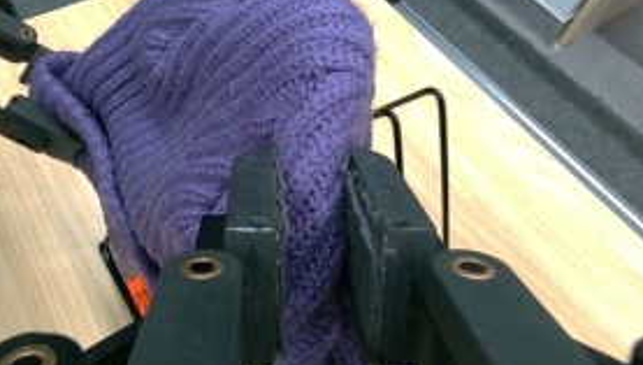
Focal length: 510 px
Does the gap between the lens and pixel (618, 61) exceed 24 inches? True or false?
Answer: true
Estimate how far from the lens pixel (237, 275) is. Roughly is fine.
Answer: ~3 inches
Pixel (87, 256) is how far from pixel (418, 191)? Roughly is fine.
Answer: ~10 inches
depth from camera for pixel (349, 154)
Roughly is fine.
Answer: ~4 inches
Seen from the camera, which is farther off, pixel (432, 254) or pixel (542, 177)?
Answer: pixel (542, 177)
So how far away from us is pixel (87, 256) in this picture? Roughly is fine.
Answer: ~13 inches
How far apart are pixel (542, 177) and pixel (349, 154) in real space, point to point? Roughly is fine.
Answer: ~15 inches
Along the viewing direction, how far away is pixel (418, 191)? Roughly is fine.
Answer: ~16 inches
